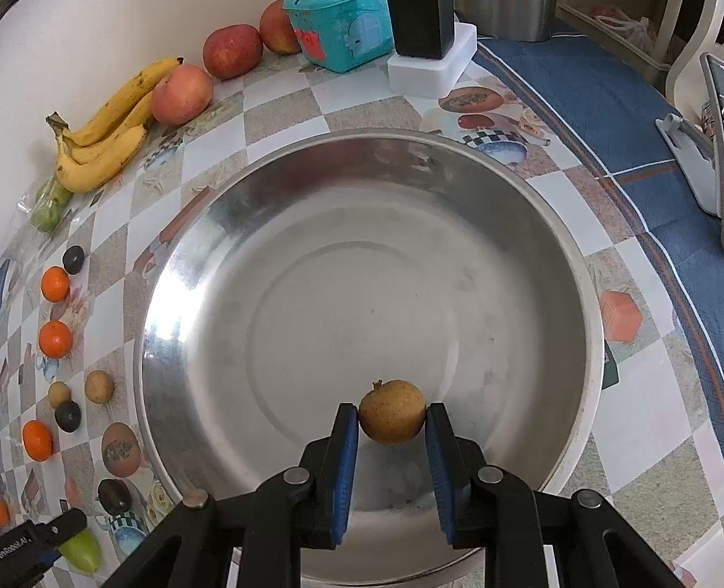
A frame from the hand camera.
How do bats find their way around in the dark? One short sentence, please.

Most bats make high-pitched calls and listen for the echoes.

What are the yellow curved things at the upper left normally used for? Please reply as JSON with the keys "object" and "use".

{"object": "bananas", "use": "eating as fruit"}

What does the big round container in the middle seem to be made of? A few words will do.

Shiny metal, likely stainless steel

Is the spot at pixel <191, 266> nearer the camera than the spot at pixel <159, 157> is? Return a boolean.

True

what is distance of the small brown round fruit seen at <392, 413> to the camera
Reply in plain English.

11.0 centimetres or so.

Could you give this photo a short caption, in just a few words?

Gripper holding a small round fruit

